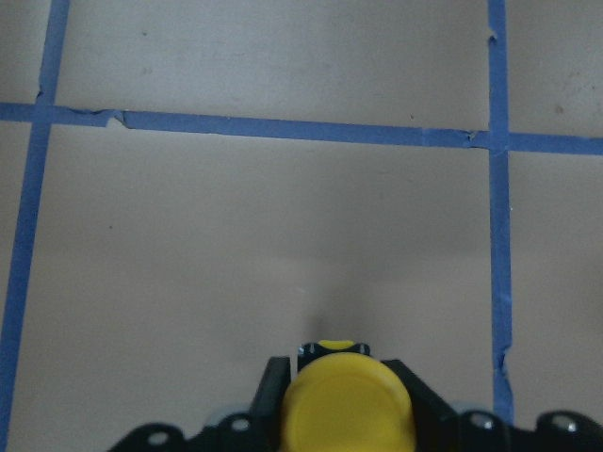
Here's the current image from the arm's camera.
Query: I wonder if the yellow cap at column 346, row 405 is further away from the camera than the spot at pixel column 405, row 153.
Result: no
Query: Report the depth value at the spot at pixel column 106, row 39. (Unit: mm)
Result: 240 millimeters
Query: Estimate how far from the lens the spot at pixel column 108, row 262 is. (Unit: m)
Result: 0.221 meters
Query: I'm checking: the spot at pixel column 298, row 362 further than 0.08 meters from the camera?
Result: yes
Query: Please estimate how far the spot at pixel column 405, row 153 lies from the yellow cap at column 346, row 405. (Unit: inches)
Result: 5.5 inches
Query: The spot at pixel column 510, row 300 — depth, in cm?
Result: 21.8 centimeters
